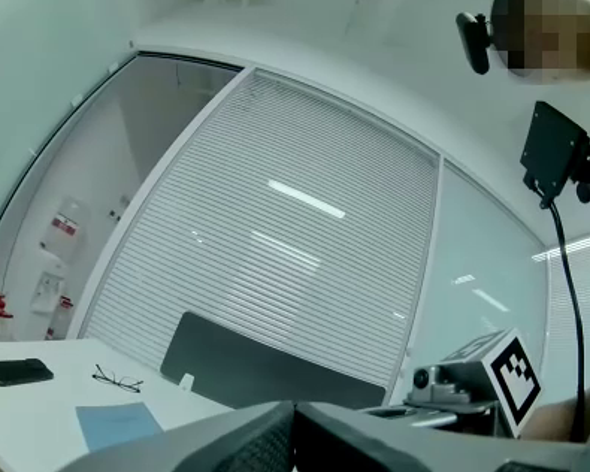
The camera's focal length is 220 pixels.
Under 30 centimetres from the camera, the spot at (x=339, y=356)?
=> Nope.
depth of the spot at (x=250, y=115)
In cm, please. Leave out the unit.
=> 112.1
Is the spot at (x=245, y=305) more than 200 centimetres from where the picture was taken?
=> Nope.
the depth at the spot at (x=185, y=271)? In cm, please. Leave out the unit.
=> 77.6
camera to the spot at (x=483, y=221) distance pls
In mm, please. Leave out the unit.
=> 1181
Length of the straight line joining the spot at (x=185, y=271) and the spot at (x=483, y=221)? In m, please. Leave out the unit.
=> 1.627
